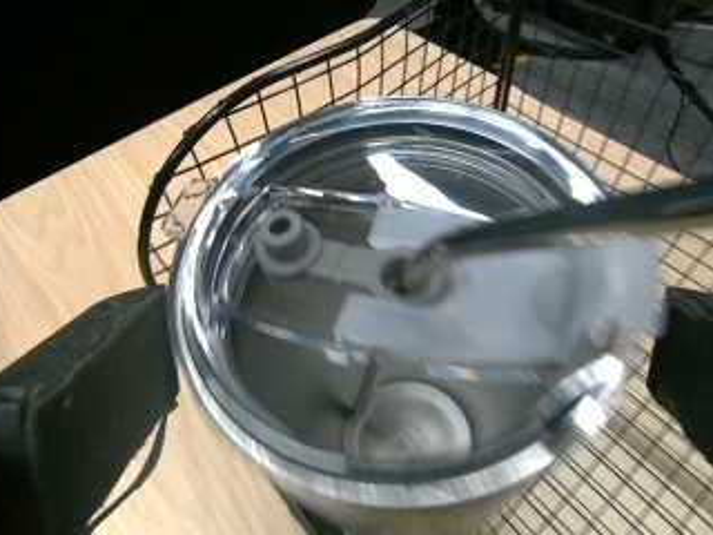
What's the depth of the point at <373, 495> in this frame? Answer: I'd estimate 2.7 inches.
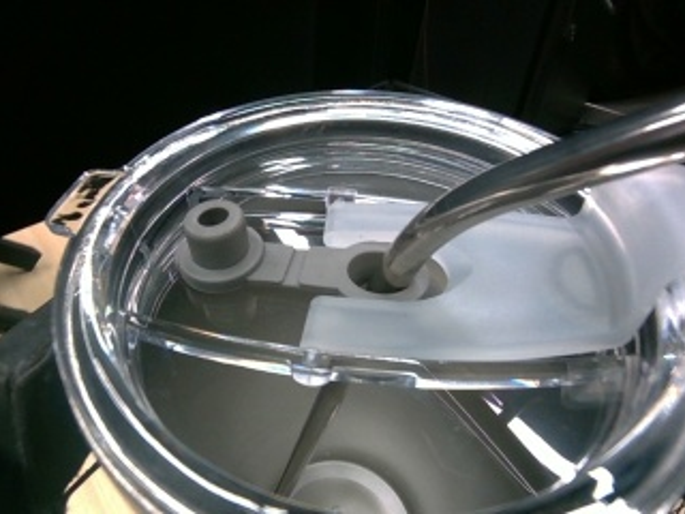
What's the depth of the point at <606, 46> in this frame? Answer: I'd estimate 66.4 inches.
